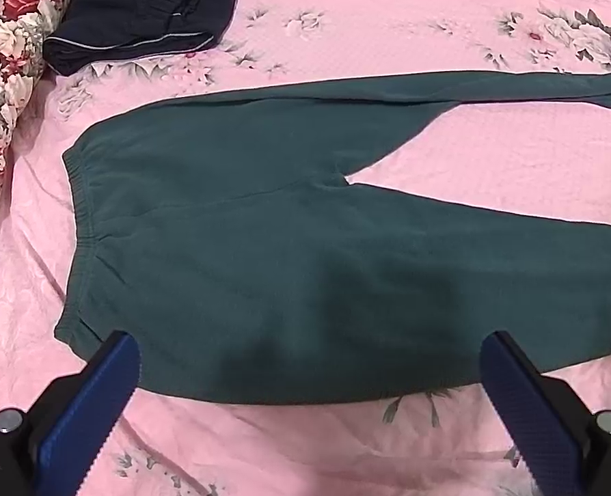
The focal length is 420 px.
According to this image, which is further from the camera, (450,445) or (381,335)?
(381,335)

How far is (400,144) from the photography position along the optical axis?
374mm

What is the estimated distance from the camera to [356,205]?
0.33 metres

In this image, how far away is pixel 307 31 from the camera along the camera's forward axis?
47.4 cm

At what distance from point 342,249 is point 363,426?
130 mm

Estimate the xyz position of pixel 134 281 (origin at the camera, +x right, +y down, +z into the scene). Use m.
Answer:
(-0.131, 0.027, 0.306)

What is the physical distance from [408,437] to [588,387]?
0.14 metres

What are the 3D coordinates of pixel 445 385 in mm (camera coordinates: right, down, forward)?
(91, 92, 257)

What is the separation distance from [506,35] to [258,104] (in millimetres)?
350

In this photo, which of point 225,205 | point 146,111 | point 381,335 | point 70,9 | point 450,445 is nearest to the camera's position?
point 450,445

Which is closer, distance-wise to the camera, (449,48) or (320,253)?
(320,253)

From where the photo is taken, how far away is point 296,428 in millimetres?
252

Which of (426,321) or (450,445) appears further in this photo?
(426,321)

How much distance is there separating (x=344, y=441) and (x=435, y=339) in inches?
3.60

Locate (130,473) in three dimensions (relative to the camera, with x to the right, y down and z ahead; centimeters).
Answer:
(-11.7, 15.4, 23.7)

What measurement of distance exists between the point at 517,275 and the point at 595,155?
19.5 cm

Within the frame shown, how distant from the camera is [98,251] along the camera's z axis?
1.070 ft

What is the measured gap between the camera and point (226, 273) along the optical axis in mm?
309

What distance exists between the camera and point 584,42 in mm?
462

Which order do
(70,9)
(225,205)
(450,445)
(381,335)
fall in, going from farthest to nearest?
(70,9) > (225,205) > (381,335) > (450,445)

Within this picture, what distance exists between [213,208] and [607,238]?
343 millimetres

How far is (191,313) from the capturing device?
0.29 meters

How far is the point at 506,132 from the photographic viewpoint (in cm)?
37.6
